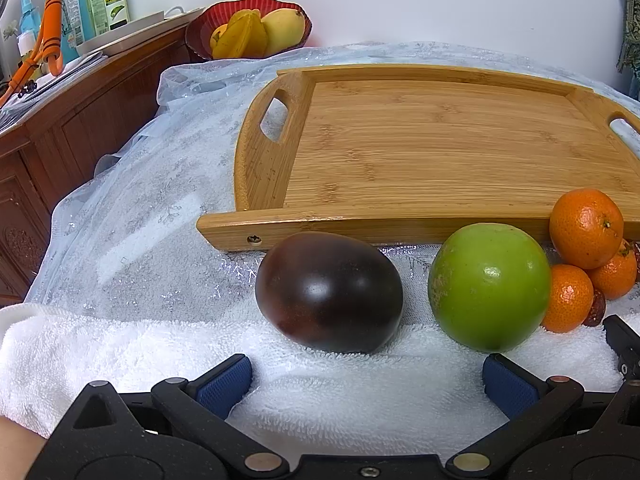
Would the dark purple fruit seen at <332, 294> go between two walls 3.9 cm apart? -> no
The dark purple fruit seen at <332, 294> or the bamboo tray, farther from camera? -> the bamboo tray
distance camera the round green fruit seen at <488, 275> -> roughly 13.9 cm
